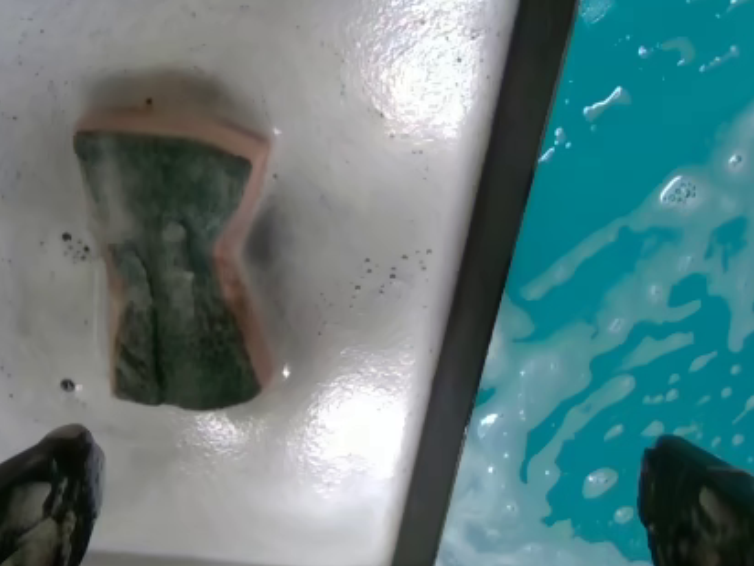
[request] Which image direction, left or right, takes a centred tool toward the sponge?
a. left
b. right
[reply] a.
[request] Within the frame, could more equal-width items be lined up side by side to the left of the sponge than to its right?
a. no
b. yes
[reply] a.
